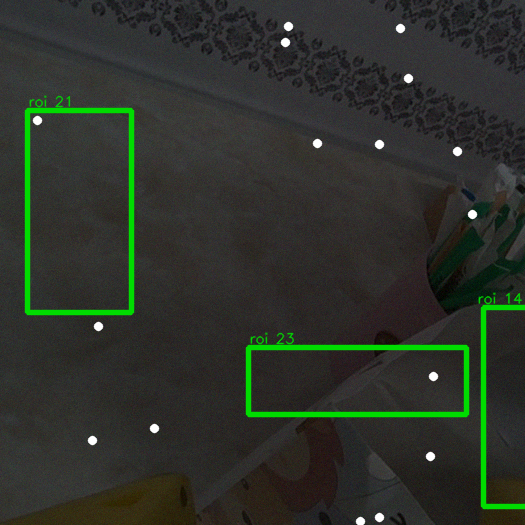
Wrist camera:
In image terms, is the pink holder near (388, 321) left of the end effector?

No.

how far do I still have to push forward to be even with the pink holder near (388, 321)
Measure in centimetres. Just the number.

31.7

